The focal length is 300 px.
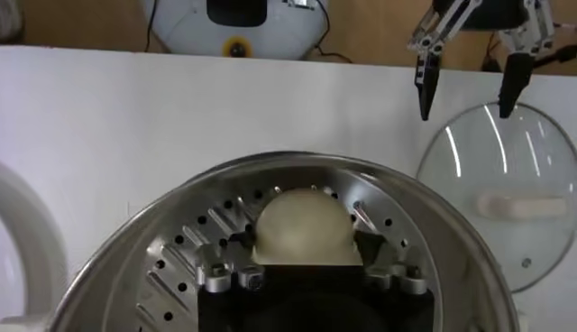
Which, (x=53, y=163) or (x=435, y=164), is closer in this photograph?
(x=53, y=163)

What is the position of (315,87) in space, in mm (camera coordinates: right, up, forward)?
(32, 105, 390)

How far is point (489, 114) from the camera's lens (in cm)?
43.0

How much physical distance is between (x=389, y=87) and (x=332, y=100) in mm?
85

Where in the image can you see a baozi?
(306, 225)

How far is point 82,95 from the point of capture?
342mm

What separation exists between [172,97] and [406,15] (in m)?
1.08

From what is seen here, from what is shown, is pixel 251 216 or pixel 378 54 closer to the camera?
pixel 251 216

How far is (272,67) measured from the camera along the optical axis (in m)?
0.38

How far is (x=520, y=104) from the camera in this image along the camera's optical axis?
1.444ft

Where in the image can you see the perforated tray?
[194,261]

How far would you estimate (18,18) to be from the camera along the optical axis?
0.87 m

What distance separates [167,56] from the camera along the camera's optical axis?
0.36m

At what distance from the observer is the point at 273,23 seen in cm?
84.0

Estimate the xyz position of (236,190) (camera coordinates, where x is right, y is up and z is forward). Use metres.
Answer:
(-0.043, -0.018, 0.229)

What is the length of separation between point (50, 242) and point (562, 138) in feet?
2.35

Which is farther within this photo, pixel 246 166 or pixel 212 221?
pixel 212 221

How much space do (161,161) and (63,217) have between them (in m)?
0.13

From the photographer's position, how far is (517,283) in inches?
17.58
